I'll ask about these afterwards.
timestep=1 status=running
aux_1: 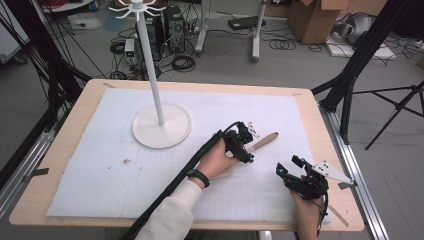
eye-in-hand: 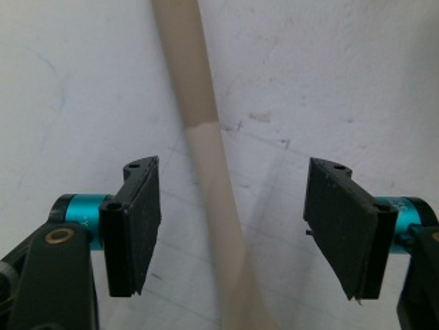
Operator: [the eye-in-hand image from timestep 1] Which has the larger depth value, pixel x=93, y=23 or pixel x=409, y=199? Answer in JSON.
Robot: {"result": "pixel x=93, y=23"}
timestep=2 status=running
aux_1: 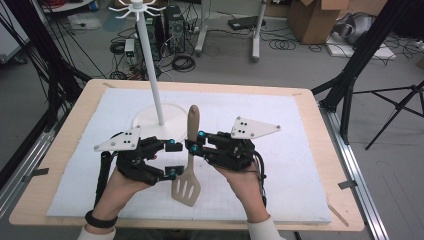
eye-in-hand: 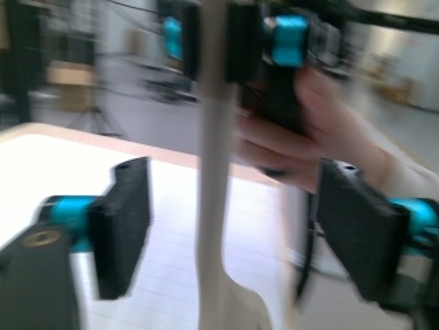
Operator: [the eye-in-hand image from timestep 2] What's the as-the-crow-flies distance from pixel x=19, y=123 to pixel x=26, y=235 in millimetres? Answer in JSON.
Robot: {"result_mm": 1464}
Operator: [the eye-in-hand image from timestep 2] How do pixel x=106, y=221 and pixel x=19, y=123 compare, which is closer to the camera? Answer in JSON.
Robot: {"result": "pixel x=106, y=221"}
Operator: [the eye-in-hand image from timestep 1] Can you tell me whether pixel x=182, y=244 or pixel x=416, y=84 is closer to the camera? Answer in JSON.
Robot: {"result": "pixel x=182, y=244"}
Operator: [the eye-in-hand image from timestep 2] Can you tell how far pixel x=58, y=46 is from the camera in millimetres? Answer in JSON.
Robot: {"result_mm": 3158}
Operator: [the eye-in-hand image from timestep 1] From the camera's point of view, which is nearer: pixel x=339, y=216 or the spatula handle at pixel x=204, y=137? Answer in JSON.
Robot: {"result": "pixel x=339, y=216"}
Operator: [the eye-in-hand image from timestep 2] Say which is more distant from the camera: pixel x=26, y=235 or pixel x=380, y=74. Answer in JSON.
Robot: {"result": "pixel x=380, y=74"}
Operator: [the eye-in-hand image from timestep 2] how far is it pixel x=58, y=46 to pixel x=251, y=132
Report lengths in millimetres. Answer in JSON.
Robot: {"result_mm": 3683}
